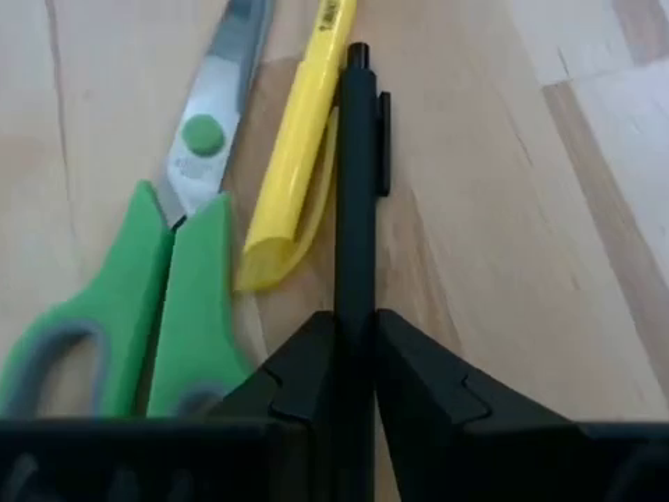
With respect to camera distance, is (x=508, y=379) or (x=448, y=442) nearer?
(x=448, y=442)

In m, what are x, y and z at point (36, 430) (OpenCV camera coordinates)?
(-0.023, 0.014, 0.034)

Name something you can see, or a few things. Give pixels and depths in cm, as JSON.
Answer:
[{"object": "black pen", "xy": [354, 197], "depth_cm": 10.4}, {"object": "worktop", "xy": [535, 209], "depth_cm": 10.6}, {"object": "green-handled scissors", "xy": [152, 285], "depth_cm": 9.5}, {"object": "yellow marker", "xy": [301, 140], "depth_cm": 10.5}]

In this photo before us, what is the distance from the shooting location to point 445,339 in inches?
3.93

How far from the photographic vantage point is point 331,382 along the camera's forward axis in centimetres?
8.0

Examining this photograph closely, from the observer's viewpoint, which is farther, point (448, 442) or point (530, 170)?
point (530, 170)

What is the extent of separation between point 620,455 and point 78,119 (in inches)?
4.60

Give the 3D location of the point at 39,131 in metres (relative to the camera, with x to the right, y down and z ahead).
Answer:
(-0.069, -0.028, 0.103)

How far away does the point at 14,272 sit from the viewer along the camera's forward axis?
97 millimetres

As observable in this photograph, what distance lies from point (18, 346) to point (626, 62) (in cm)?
15.3

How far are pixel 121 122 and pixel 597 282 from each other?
4.55 inches

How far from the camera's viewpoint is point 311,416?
60 millimetres

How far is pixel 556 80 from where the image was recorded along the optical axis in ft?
0.365

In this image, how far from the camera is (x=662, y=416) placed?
0.100 m

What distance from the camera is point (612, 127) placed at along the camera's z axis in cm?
11.0

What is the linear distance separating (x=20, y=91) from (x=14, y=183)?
0.023 m

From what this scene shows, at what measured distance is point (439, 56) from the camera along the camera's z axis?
110 mm
